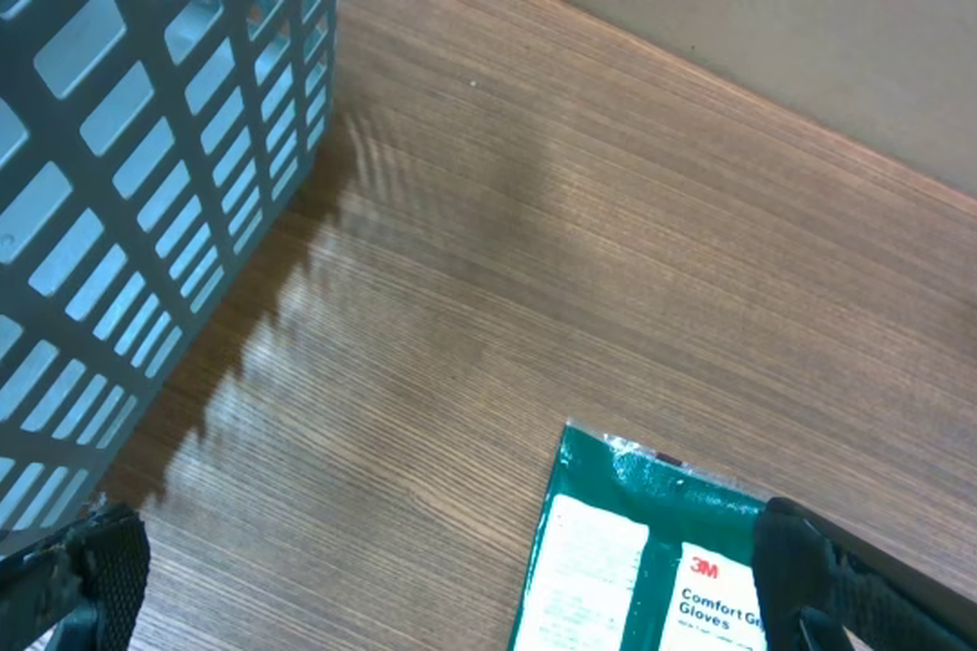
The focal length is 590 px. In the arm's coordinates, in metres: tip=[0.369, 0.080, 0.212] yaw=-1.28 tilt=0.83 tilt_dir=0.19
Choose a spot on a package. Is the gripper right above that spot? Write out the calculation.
Package: at (639, 579)
Where the gripper would land: (403, 548)
Error right in the image ≈ 0.123 m
Error up in the image ≈ -0.015 m
Image right, in the arm's axes = (cos(yaw), sin(yaw)) = (cos(-1.28), sin(-1.28)) = (0.287, -0.958)
Image up, in the arm's axes = (-sin(yaw), cos(yaw)) = (0.958, 0.287)
Move = error right * image right + error up * image up = 0.123 * (0.287, -0.958) + (-0.015) * (0.958, 0.287) = (0.021, -0.122) m
Target = tip + move = (0.369, 0.080) + (0.021, -0.122) = (0.390, -0.042) m
Distance to move = sqrt(0.021^2 + (-0.122)^2) = 0.124 m
Lined up (within 0.02 m)? 0.124 >= 0.02, so no
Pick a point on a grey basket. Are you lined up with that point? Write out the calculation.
Grey basket: at (100, 127)
Where the gripper would land: (403, 548)
Error right in the image ≈ -0.091 m
Error up in the image ≈ 0.103 m
Image right, in the arm's axes = (cos(yaw), sin(yaw)) = (cos(-1.28), sin(-1.28)) = (0.287, -0.958)
Image up, in the arm's axes = (-sin(yaw), cos(yaw)) = (0.958, 0.287)
Move = error right * image right + error up * image up = -0.091 * (0.287, -0.958) + 0.103 * (0.958, 0.287) = (0.073, 0.117) m
Target = tip + move = (0.369, 0.080) + (0.073, 0.117) = (0.442, 0.197) m
Distance to move = sqrt(0.073^2 + 0.117^2) = 0.138 m
Lined up (within 0.02 m)? 0.138 >= 0.02, so no
